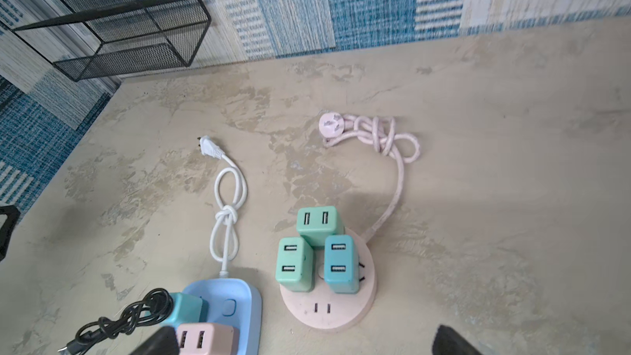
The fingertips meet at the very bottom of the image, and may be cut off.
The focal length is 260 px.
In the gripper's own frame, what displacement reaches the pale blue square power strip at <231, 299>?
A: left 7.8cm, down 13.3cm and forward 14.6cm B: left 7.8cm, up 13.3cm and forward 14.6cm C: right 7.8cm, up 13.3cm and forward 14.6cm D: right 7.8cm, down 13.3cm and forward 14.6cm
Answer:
A
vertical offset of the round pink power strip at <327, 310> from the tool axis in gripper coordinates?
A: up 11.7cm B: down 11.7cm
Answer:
B
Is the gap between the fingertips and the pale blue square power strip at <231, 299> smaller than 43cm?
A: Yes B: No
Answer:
A
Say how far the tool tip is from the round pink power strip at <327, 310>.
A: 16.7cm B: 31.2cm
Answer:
A
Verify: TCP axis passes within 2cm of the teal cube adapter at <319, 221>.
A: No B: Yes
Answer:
A
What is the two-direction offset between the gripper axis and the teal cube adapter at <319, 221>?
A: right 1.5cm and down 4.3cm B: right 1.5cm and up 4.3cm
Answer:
A
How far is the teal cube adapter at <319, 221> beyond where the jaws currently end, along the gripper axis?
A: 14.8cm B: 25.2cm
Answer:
A
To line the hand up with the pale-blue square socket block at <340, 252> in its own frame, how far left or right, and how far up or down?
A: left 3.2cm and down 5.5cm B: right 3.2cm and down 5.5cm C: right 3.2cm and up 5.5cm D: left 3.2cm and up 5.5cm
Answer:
B
